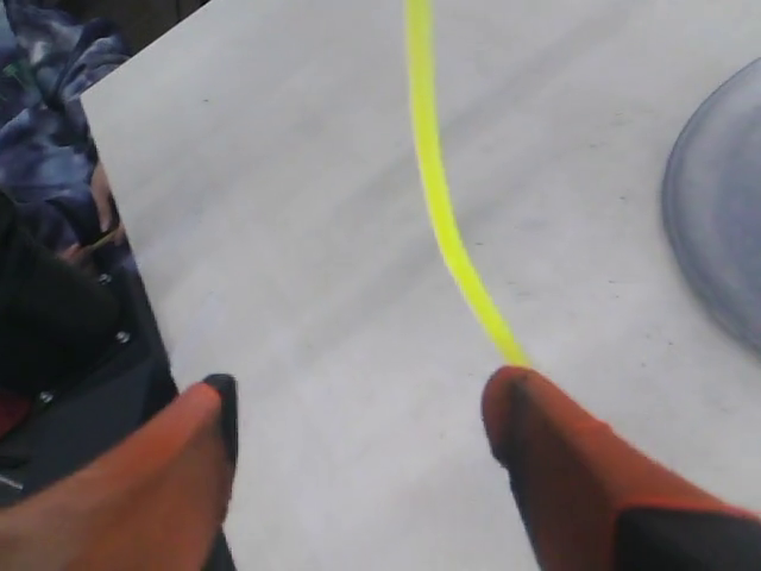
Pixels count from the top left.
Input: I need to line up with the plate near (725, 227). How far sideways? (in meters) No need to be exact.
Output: 0.20m right to line up with the plate near (725, 227).
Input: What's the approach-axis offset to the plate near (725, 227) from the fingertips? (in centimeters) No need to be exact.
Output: Approx. 21cm.
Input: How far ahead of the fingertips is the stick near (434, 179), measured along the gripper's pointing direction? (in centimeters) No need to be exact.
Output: Close to 34cm.
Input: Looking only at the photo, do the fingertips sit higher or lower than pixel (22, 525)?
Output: In the photo, the fingertips appear higher than pixel (22, 525).
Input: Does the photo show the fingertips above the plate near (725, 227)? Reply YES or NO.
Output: NO.
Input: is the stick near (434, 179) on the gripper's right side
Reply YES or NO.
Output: YES
